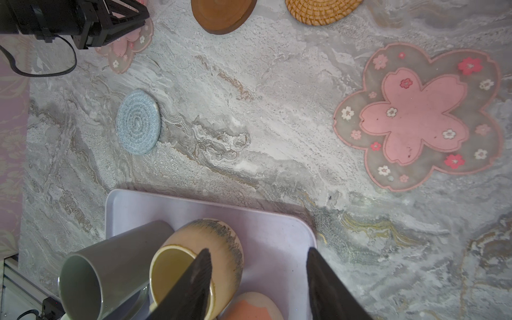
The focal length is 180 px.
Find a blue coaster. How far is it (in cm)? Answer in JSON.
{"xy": [137, 120], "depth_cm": 32.6}
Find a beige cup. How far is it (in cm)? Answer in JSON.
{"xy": [208, 234], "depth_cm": 20.8}
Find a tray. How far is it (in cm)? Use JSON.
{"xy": [276, 237], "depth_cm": 24.7}
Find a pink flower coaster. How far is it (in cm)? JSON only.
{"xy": [418, 122], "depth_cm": 19.8}
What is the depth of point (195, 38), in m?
0.291
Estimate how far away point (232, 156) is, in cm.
27.2
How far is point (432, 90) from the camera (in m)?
0.194
